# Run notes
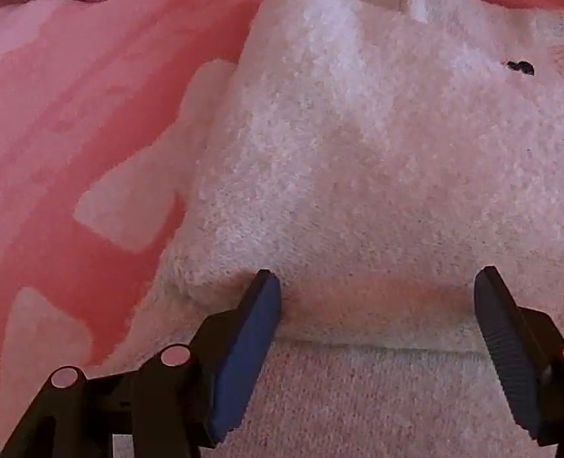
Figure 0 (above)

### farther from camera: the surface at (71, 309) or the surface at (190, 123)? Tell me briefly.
The surface at (190, 123).

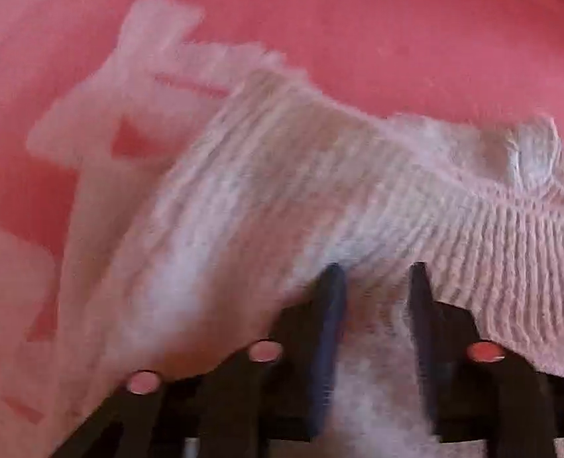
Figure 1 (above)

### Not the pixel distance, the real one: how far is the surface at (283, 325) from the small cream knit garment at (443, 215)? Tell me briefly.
Approximately 8.7 centimetres.

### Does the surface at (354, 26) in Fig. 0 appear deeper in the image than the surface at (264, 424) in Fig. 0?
yep

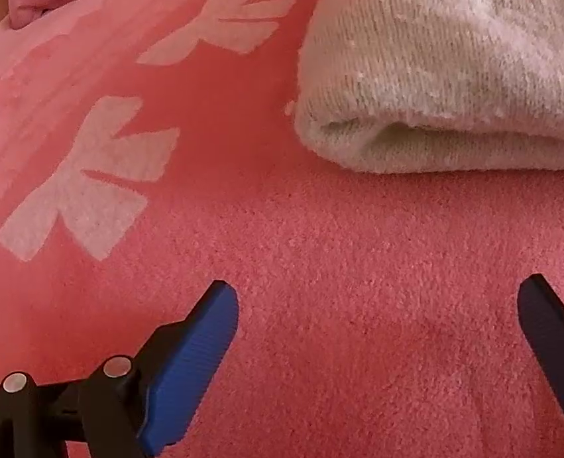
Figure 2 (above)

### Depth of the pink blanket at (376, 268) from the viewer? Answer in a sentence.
The pink blanket at (376, 268) sits about 13.7 centimetres away.

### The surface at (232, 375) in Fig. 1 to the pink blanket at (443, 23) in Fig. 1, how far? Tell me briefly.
Roughly 25.6 centimetres in a straight line.

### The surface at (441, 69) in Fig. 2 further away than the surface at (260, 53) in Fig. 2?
nope

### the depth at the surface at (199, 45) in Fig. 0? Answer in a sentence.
The depth is 20.7 centimetres.

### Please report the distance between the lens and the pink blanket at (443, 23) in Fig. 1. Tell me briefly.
Estimated at 23.3 centimetres.

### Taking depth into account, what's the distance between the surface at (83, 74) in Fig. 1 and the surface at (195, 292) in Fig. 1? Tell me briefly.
About 12.3 centimetres.

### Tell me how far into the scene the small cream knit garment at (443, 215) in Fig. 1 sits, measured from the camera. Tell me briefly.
Estimated at 14.8 centimetres.

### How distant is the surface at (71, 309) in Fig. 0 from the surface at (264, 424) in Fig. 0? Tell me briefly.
Best guess: 7.8 centimetres.

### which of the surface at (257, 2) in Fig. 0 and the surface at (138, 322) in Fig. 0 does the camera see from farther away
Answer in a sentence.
The surface at (257, 2) in Fig. 0 is farther.

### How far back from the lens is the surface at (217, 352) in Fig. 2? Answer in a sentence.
It's roughly 10.6 centimetres from the lens.

